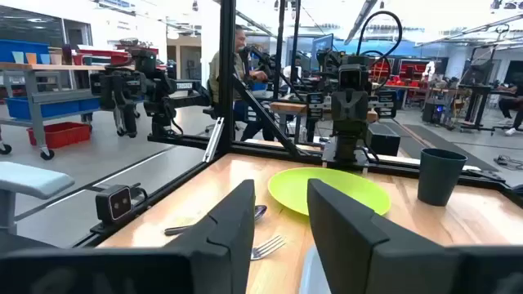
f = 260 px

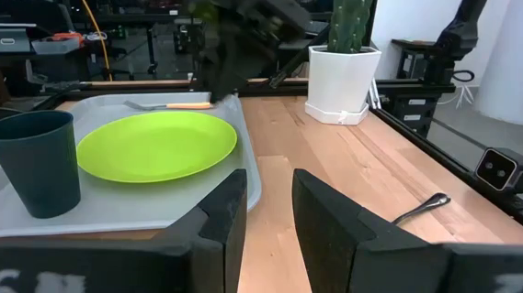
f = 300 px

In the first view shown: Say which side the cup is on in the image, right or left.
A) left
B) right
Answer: B) right
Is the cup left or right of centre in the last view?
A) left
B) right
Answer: A) left
